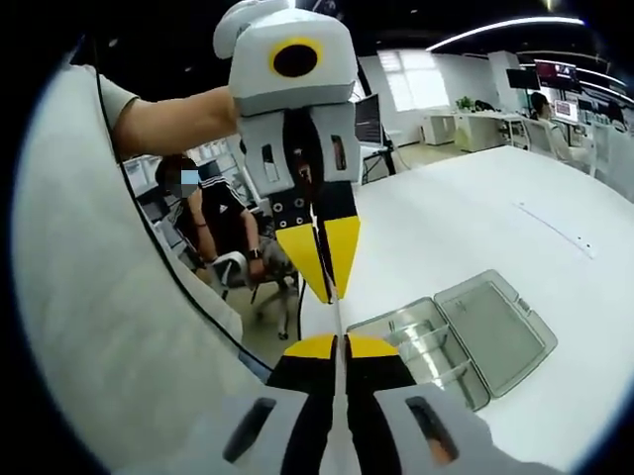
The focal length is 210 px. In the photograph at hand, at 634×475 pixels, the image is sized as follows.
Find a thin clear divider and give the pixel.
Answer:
(336, 320)

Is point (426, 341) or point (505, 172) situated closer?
point (426, 341)

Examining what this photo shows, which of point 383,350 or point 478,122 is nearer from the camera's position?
point 383,350

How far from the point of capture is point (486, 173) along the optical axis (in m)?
0.578

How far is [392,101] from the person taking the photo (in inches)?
148.36

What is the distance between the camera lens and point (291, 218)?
11.7 centimetres

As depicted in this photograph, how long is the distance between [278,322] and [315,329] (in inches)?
44.64

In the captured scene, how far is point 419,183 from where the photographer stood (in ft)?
2.201

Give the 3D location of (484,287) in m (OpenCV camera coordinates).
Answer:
(0.225, 0.070, 0.244)

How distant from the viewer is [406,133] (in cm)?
413.5

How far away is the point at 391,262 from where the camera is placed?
0.394m

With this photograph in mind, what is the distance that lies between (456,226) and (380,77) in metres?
4.761

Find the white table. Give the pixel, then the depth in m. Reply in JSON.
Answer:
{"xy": [476, 228], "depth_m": 0.380}

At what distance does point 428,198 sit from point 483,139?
386.8 cm

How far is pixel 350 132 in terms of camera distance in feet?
0.408

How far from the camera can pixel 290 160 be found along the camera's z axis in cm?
12.6

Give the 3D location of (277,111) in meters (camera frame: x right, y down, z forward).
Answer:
(-0.037, -0.087, 0.117)

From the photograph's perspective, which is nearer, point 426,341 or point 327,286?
point 327,286

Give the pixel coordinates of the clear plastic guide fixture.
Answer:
(420, 342)

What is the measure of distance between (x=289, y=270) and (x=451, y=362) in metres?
0.888
